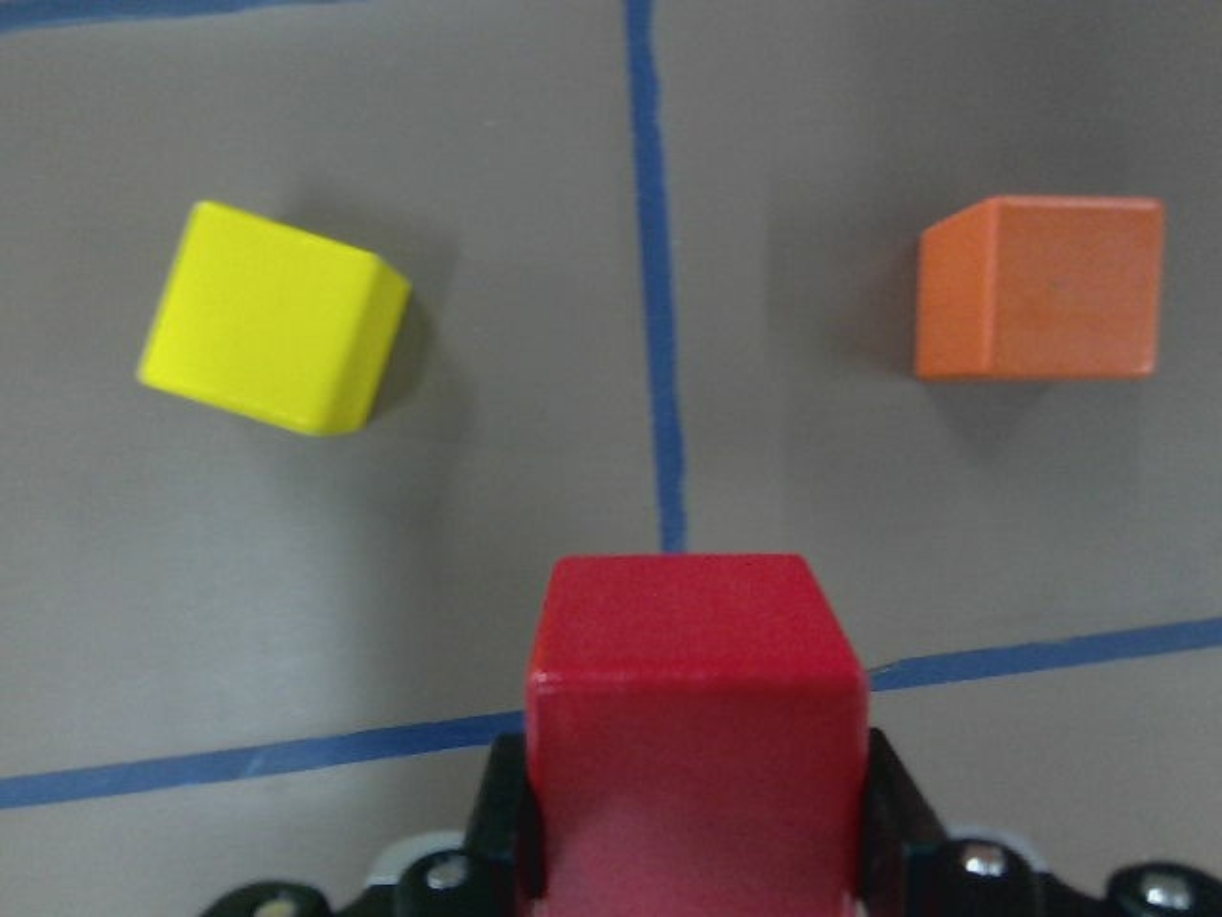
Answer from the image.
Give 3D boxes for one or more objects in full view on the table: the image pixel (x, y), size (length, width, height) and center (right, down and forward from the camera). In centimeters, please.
- yellow cube: [258, 318]; [5.1, 4.8, 4.0]; [-8.7, -3.6, 24.0] cm
- orange cube: [1011, 287]; [4.7, 4.5, 5.1]; [11.5, -4.5, 24.6] cm

